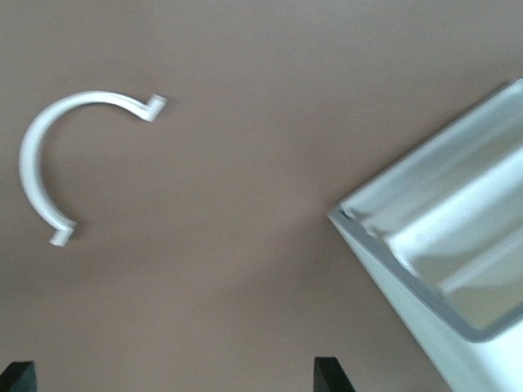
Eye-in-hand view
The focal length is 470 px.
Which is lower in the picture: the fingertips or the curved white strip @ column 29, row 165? The fingertips
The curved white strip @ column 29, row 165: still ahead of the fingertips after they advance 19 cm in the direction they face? Yes
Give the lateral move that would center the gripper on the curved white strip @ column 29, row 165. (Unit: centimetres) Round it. 18 cm to the left
